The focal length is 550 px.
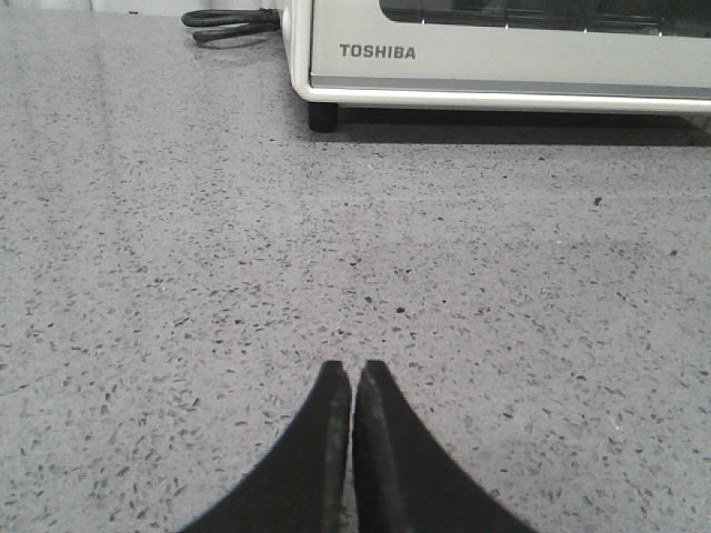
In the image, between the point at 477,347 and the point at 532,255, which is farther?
the point at 532,255

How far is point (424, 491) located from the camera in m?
0.07

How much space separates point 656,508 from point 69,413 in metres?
0.16

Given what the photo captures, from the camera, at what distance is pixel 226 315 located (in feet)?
0.64

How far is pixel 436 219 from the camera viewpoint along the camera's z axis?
25.5 cm

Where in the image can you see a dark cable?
(228, 20)

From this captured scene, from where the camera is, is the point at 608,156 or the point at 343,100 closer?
the point at 343,100

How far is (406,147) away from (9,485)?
244 millimetres

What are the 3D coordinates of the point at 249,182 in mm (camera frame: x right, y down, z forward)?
(-53, -31, 273)

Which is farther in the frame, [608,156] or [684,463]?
[608,156]

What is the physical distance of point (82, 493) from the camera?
138mm

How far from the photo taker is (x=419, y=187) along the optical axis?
27.9cm

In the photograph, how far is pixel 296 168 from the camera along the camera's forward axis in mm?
288

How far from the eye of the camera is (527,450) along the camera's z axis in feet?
0.52

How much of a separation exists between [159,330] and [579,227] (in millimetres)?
188

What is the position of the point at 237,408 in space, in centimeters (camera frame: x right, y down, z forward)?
(-3.5, 4.8, 16.2)

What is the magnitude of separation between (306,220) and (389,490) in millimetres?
186

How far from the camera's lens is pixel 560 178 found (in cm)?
29.8
